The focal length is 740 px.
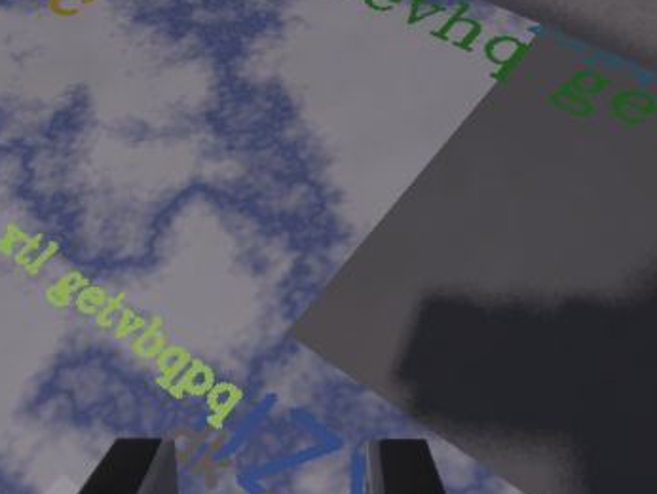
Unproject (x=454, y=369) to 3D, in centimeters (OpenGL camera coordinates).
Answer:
(3.5, -3.4, -20.3)

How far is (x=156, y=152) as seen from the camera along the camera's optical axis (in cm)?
25.4

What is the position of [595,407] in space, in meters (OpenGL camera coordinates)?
(0.071, -0.043, -0.194)

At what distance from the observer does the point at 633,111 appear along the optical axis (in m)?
0.246

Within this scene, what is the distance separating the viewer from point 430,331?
210 mm

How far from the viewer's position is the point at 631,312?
0.682 feet

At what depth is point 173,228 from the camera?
0.236 meters

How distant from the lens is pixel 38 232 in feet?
0.788

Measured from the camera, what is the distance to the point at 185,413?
0.203 meters

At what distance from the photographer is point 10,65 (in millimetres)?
283

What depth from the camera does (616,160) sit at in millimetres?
236
